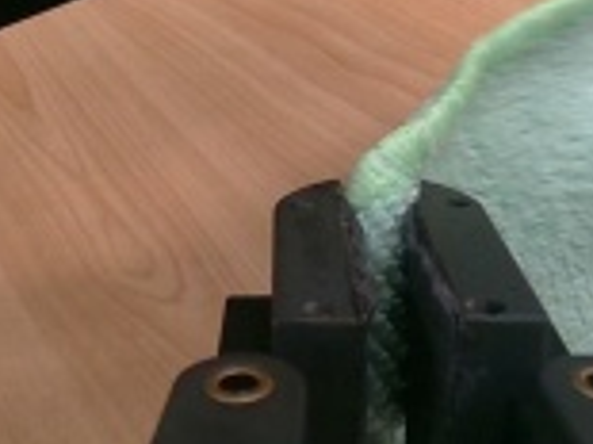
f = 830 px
Quick one: depth of the point at x=533, y=331?
a. 0.074 m b. 0.038 m
a
Depth reading at the point at x=197, y=288?
a. 0.167 m b. 0.246 m c. 0.363 m
b
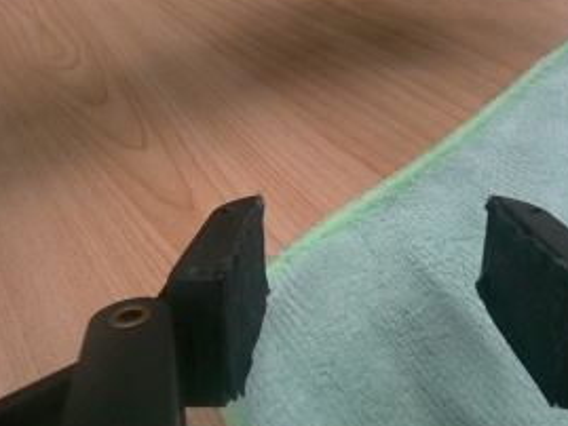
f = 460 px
Quick one: depth of the point at x=243, y=228?
a. 0.351 m b. 0.175 m c. 0.703 m d. 0.087 m
d
Depth reading at the point at x=537, y=233?
a. 0.078 m b. 0.049 m c. 0.030 m d. 0.019 m
a
